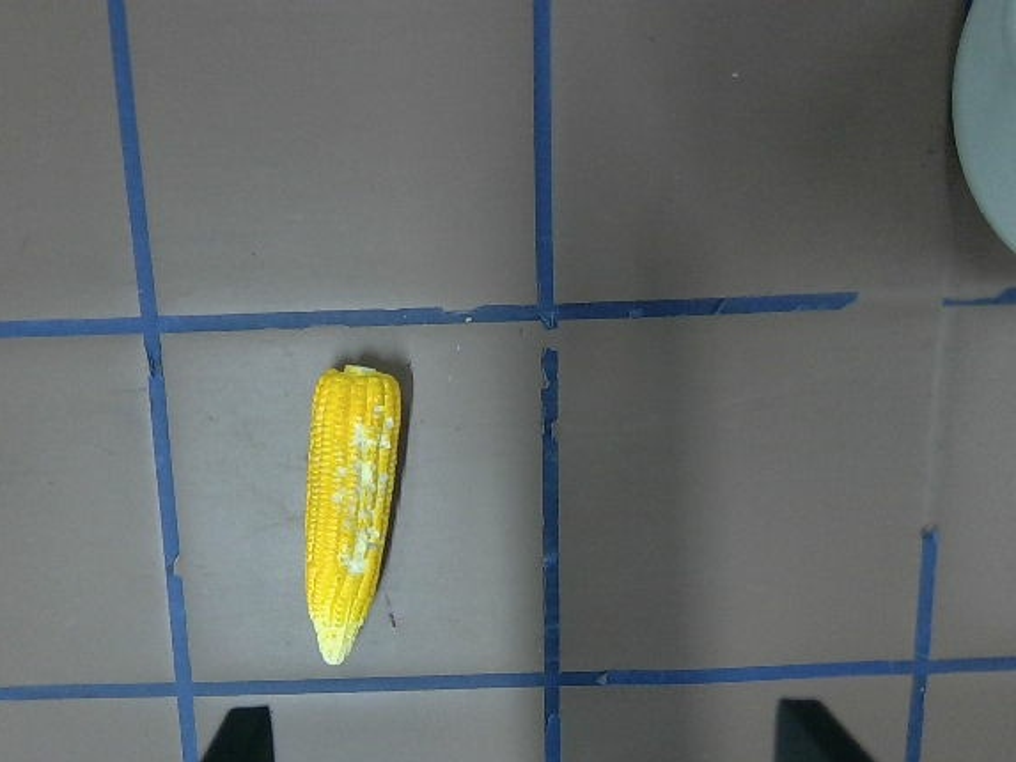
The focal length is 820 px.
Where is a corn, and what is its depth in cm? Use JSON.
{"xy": [355, 417], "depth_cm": 46.4}
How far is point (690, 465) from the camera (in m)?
0.512
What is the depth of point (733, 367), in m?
0.501
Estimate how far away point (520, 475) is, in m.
0.514
